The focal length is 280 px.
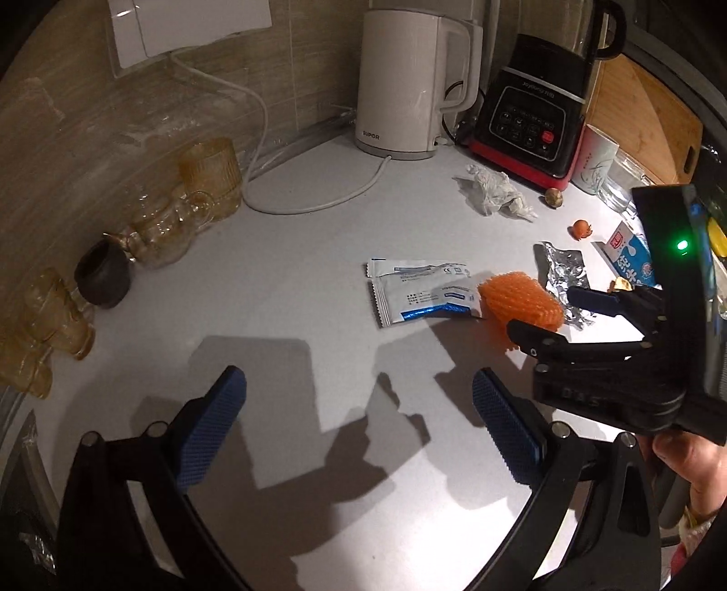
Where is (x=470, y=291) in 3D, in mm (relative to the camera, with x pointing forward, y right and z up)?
(234, 99, 4)

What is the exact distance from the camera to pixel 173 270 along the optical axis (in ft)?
0.868

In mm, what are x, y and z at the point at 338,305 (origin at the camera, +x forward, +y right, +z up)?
(241, -16, -8)

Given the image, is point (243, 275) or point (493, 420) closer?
point (493, 420)

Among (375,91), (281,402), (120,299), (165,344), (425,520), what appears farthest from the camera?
(375,91)

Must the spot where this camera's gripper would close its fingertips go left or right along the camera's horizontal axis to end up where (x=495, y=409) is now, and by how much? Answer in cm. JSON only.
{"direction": "right", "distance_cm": 5.1}

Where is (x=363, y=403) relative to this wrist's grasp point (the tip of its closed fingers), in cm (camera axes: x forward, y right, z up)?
(6.0, 0.4, -4.2)

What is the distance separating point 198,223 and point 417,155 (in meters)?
0.339

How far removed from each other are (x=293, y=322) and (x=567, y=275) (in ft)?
1.016

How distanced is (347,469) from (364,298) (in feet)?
0.467

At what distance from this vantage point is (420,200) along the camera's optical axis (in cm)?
33.9

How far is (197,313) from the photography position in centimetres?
23.3

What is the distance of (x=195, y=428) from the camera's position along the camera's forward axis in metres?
0.069

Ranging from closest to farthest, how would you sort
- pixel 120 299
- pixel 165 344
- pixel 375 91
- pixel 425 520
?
pixel 425 520
pixel 165 344
pixel 120 299
pixel 375 91

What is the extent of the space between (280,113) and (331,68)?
142mm

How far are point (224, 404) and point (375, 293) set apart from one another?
0.551 ft

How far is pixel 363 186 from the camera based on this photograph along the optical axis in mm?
349

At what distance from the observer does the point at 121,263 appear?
0.227 meters

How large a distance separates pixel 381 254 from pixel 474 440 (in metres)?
0.192

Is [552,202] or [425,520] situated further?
[552,202]

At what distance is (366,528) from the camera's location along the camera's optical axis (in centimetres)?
13.6

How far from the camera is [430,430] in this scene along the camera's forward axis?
17.8 cm

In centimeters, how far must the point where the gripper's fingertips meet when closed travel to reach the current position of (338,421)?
7.5

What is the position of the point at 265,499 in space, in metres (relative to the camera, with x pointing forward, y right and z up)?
(0.145, -0.062, -0.137)

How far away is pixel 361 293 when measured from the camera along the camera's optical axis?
9.79 inches

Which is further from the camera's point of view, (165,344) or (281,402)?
(165,344)

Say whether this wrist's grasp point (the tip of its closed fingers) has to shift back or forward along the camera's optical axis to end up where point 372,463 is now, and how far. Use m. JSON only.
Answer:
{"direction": "forward", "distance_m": 0.034}
